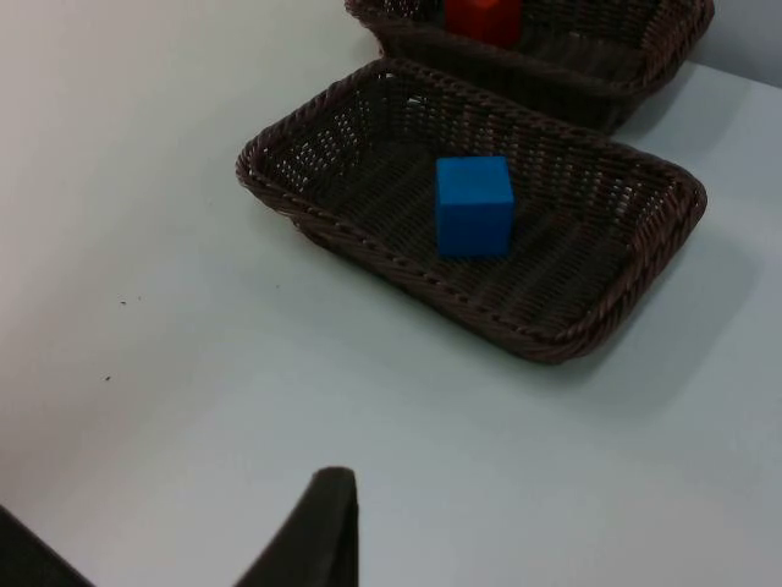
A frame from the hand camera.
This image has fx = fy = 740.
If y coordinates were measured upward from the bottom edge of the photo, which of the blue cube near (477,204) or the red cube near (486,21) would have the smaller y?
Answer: The blue cube.
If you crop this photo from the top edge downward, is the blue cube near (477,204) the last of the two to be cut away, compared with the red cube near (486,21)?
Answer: Yes.
